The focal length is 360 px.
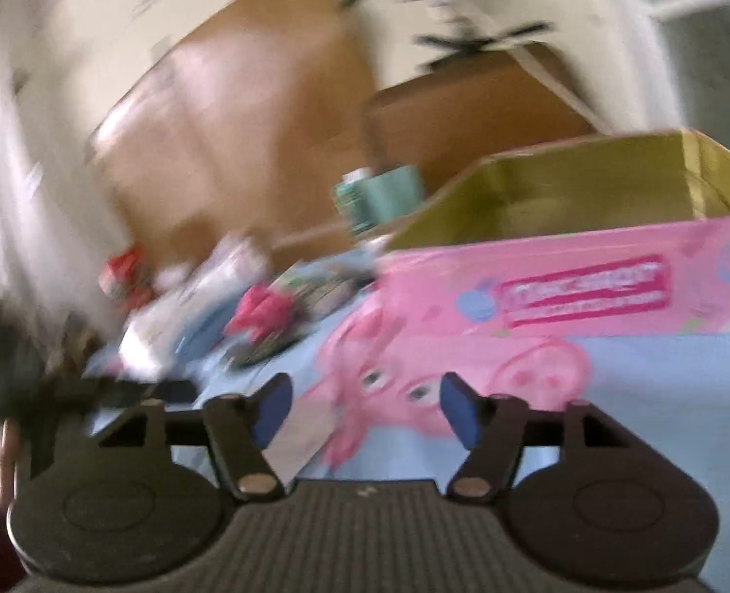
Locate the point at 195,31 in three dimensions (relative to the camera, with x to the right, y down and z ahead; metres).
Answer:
(-0.357, -0.555, 0.542)

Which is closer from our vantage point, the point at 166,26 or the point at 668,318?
the point at 668,318

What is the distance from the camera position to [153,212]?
0.791 meters

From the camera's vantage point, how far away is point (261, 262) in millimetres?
647

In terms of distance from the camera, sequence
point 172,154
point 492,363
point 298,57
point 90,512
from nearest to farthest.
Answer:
1. point 90,512
2. point 492,363
3. point 298,57
4. point 172,154

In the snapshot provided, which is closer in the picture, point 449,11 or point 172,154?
point 449,11

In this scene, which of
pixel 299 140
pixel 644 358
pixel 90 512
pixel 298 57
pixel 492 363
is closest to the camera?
pixel 90 512

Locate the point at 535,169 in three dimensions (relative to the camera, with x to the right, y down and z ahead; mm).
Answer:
(233, -173, 433)

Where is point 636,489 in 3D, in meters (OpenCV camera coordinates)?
(0.049, 0.035, 0.044)

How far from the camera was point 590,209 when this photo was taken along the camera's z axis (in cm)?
36.8

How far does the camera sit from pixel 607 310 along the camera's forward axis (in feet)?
0.596

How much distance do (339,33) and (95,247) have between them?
0.893 m

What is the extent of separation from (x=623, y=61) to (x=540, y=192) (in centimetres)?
30.2

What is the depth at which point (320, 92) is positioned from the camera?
0.554m

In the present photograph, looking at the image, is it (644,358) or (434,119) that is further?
(434,119)

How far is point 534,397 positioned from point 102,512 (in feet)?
0.636

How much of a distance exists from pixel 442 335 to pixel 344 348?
0.090 meters

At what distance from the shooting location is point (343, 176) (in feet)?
2.073

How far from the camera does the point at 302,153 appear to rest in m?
0.626

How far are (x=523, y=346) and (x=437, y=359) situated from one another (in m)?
0.062

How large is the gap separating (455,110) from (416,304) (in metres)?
0.388

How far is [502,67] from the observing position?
44.6 centimetres

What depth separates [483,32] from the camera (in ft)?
1.471
